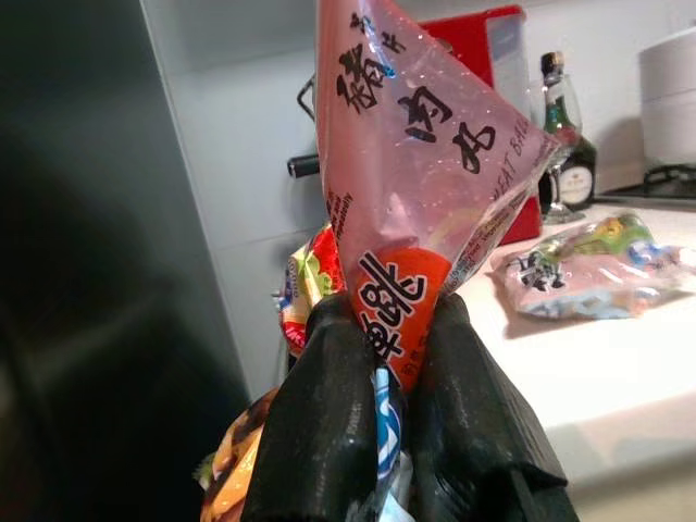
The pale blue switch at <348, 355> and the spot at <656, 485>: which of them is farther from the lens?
I can't tell, because I don't see any pale blue switch.
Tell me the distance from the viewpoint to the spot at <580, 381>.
about 22.1 centimeters
